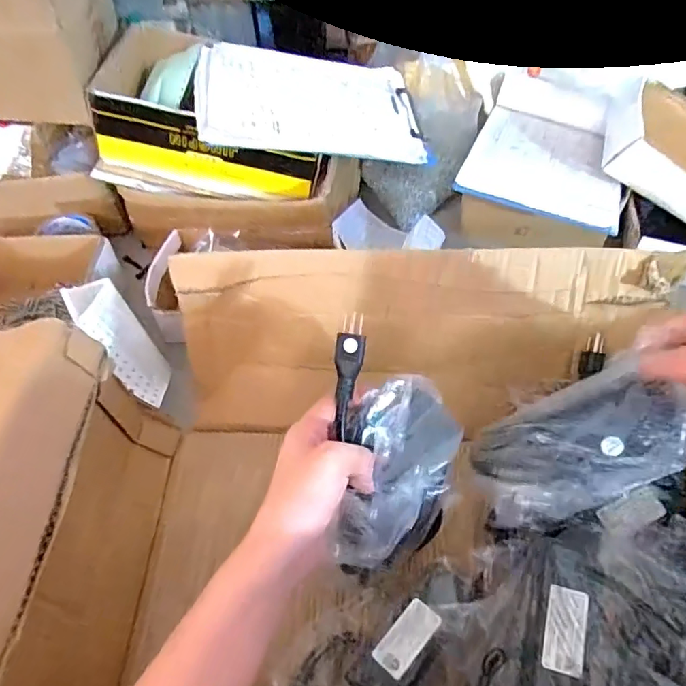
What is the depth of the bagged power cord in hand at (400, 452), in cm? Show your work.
Edges: (356, 315), (356, 572)
True size ≈ 19.2 cm
Size in pixels = 572 − 315 = 257 px
Focal length ≈ 530 px
Depth = focal length × true size ÷ size in pixels = 530 × 19.2 ÷ 257 = 39.6 cm
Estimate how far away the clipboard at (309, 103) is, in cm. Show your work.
Edges: (193, 92), (415, 116)
True size ≈ 31.5 cm
Size in pixels = √((415 − 193)² + (116 − 92)²) = 223 px
Depth = focal length × true size ÷ size in pixels = 530 × 31.5 ÷ 223 = 74.9 cm
